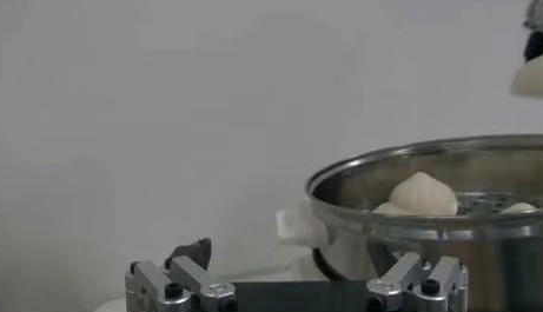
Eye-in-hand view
- depth to the spot at pixel (339, 115): 67.8 cm
- the spot at pixel (32, 228) camera distance: 70.5 cm
- camera depth of the spot at pixel (11, 251): 71.2 cm
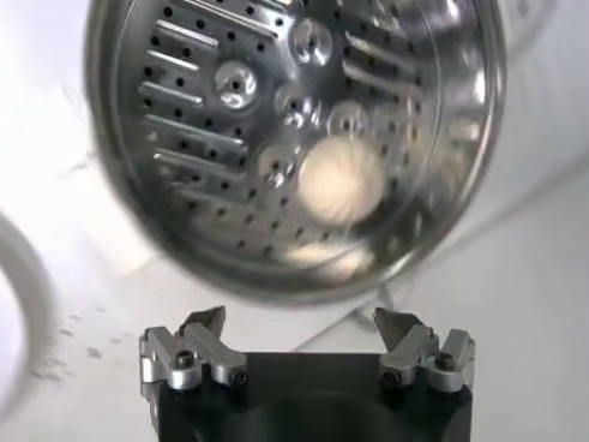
- depth to the spot at pixel (209, 262): 27.6 cm
- the spot at pixel (208, 126) camera distance: 31.9 cm
- camera depth of the spot at pixel (239, 248): 34.9 cm
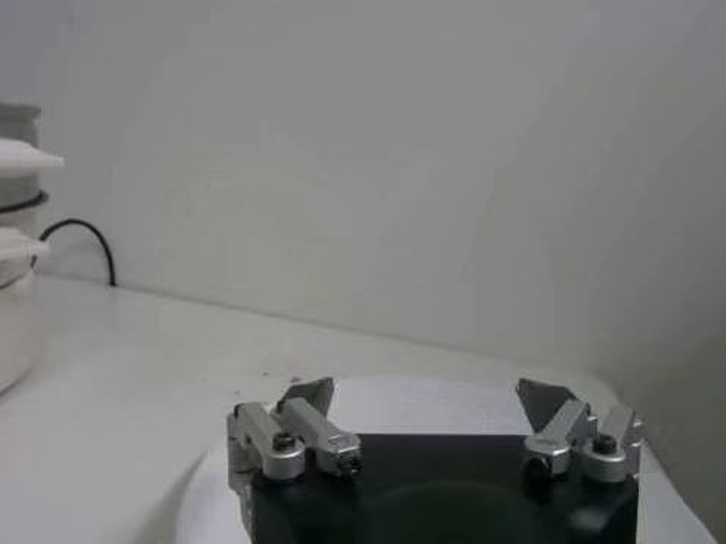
- depth to the spot at pixel (182, 266): 65.8 cm
- the spot at pixel (538, 132) camera distance: 52.7 cm
- camera depth of the spot at pixel (27, 297): 41.6 cm
